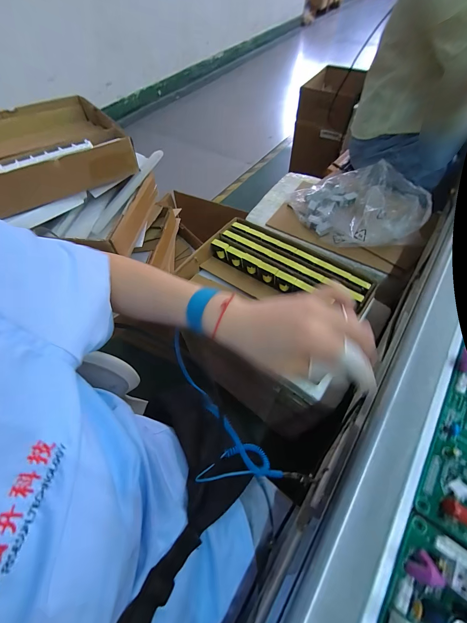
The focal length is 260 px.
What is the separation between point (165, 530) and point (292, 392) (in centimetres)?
33.2

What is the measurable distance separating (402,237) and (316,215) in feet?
0.704

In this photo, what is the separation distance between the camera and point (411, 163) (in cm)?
81.0

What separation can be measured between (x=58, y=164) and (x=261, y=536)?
25.14 inches

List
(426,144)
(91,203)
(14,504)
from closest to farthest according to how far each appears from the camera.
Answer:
(14,504)
(91,203)
(426,144)

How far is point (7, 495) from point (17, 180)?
1.670ft

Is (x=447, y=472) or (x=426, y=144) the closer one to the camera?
(x=447, y=472)

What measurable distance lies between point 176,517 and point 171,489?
27 mm

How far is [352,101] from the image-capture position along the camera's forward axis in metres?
1.303

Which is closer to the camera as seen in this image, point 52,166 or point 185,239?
point 52,166

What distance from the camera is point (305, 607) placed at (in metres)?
0.183

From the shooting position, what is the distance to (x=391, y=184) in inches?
29.56

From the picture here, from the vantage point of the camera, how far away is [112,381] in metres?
0.351

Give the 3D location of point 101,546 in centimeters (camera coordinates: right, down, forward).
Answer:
(-8.8, 15.8, 17.7)

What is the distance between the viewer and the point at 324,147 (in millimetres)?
1580

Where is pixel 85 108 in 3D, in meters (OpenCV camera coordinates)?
(-0.331, -0.453, 0.588)

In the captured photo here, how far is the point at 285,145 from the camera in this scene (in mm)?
2131

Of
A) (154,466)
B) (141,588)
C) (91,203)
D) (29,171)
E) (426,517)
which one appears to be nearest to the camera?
(426,517)

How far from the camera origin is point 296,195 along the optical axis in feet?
2.503

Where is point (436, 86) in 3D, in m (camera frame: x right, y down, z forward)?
(0.515, -0.571, 0.668)

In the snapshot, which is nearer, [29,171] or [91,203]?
[29,171]

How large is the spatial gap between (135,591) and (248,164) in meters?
2.272

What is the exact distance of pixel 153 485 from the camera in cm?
28.9
